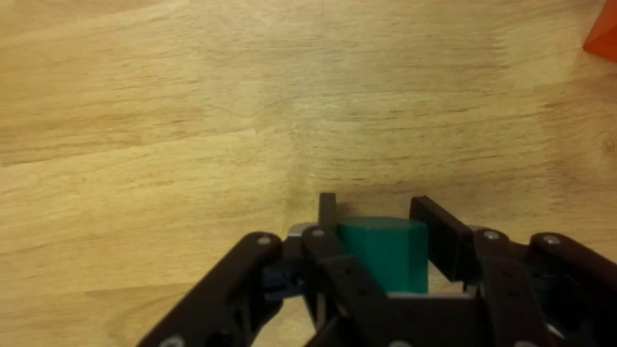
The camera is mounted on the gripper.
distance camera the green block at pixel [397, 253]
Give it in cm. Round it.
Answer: about 13 cm
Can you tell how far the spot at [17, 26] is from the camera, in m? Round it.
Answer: about 0.21 m
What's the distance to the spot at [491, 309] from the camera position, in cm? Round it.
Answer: about 8 cm
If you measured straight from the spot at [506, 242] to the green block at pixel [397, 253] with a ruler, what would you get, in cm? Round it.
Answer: about 4 cm
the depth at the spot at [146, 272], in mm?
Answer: about 192 mm
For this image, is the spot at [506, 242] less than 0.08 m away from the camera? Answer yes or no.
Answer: no
